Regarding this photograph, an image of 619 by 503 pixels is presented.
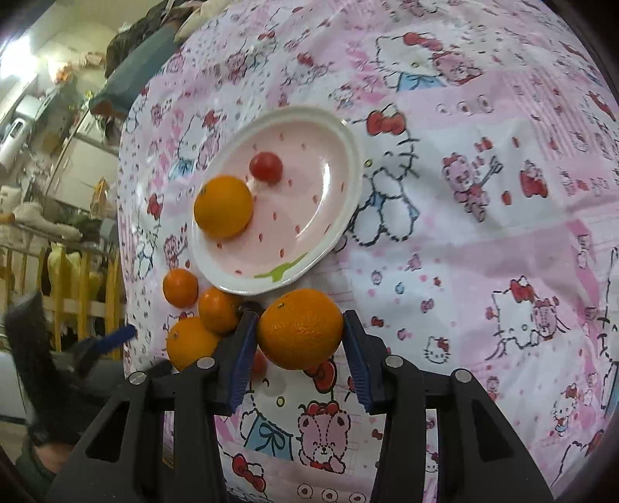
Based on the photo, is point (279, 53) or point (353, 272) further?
point (279, 53)

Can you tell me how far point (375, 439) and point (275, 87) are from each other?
37.2 cm

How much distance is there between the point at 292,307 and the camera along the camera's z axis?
108 mm

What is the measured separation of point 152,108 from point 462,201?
561mm

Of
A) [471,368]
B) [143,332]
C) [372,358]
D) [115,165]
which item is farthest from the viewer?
[115,165]

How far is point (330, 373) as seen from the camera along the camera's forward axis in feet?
0.54

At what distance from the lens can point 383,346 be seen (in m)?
0.09

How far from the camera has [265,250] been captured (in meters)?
0.22

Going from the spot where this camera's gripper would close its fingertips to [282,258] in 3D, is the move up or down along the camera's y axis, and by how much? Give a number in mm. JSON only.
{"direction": "up", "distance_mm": 36}

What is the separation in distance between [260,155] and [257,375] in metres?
0.21

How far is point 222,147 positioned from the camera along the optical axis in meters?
0.26

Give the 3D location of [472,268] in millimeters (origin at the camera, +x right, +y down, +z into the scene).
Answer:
(119, 7, 133)

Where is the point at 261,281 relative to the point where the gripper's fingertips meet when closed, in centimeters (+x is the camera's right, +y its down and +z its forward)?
(-3.1, -1.7, 5.9)

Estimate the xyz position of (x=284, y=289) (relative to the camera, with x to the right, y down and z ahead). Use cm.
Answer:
(-1.3, 2.7, 19.9)

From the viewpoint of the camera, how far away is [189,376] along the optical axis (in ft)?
0.22

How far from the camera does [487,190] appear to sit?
128 mm

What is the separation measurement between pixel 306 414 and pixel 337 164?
211 mm

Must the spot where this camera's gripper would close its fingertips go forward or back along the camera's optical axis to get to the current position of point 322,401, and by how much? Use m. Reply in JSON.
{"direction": "forward", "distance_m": 0.030}

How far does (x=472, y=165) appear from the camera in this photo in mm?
133

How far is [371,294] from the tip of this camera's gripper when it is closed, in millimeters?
57

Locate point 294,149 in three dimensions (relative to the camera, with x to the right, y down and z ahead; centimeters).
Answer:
(-0.5, -11.4, 23.4)

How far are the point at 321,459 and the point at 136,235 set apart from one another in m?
0.39

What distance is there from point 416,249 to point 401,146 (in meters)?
0.08

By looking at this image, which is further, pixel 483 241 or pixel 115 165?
pixel 115 165

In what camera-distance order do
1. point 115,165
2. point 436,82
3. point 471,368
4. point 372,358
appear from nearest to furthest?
point 372,358
point 471,368
point 436,82
point 115,165

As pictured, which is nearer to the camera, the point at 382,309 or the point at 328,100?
the point at 382,309

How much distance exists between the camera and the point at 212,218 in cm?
21.1
